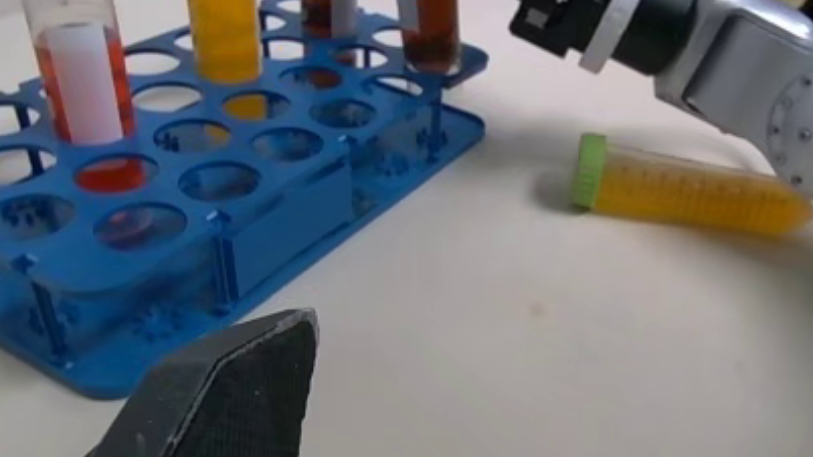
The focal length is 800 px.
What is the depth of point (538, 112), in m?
0.450
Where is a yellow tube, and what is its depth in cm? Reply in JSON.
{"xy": [623, 183], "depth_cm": 36.5}
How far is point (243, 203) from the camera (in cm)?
27.3
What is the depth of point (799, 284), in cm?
34.2
